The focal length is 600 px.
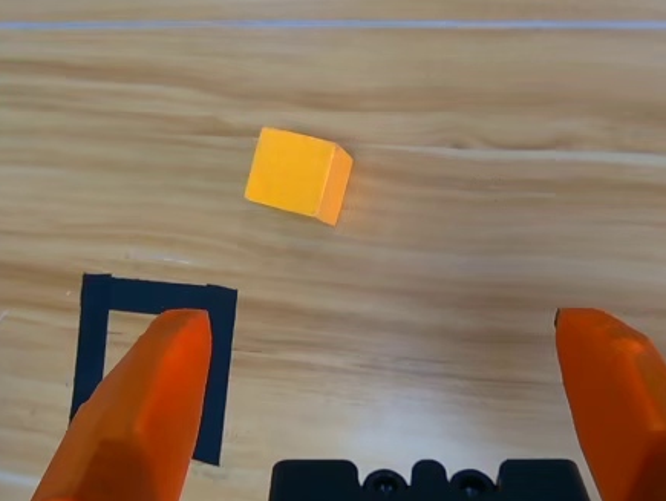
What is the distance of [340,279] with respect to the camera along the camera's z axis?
33.2 cm

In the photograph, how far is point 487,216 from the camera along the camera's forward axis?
1.031ft

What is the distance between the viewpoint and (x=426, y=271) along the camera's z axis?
1.050ft

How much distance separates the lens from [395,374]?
1.046 feet

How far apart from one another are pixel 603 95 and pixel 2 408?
15.68 inches

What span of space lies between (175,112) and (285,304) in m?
0.133

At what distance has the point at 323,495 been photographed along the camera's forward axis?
2.97 inches

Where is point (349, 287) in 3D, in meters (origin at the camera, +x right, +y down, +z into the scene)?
(0.010, 0.021, 0.330)

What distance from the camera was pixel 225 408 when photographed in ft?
1.122

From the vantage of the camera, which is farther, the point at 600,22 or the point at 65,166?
the point at 65,166

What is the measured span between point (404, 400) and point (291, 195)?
0.123 m

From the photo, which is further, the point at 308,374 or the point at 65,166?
the point at 65,166

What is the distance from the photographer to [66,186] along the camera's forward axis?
1.255ft

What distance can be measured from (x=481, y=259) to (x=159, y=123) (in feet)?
0.676

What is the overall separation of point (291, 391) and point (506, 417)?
11.7 centimetres

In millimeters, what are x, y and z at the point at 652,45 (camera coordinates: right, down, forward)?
(161, -103, 301)

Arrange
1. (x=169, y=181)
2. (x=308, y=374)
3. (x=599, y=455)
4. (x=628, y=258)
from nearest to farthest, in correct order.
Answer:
(x=599, y=455), (x=628, y=258), (x=308, y=374), (x=169, y=181)

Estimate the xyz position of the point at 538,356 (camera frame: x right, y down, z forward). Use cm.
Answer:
(10.6, 5.4, 30.1)

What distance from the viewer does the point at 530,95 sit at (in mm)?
314

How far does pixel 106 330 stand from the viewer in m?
0.366

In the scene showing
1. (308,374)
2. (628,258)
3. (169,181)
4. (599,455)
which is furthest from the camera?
(169,181)

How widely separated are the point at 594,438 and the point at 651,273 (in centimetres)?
20.1
